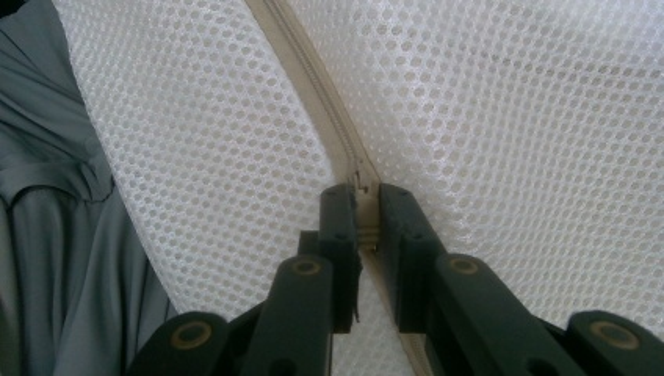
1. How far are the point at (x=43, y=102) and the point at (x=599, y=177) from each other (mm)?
about 325 mm
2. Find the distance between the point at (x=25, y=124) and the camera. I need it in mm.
about 227 mm
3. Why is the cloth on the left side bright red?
It isn't red; the cloth on the left is a grey-green colour.
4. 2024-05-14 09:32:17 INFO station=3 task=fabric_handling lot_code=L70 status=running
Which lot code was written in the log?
L70
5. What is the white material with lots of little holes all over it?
Mesh fabric
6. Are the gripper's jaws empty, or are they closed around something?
They are closed around the beige zipper pull.
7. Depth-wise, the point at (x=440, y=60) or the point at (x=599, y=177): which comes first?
the point at (x=440, y=60)
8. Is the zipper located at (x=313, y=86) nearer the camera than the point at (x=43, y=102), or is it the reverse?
the zipper located at (x=313, y=86)
